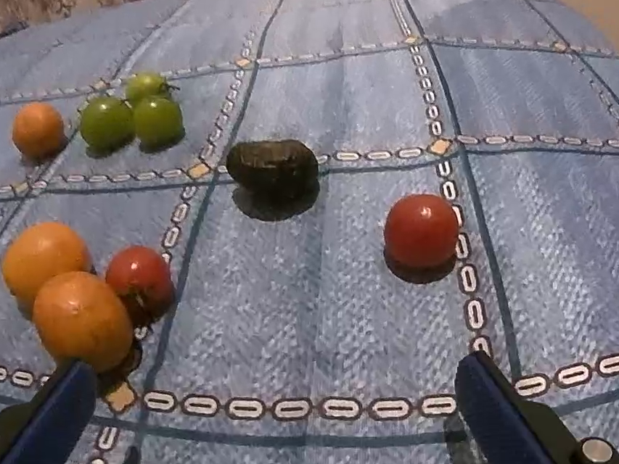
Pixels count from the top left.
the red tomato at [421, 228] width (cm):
2.7
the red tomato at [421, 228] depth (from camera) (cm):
15.4
